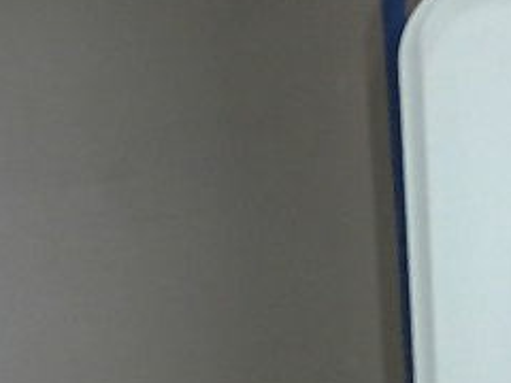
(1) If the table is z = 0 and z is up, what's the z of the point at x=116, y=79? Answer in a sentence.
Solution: Its height is 0.0 centimetres.
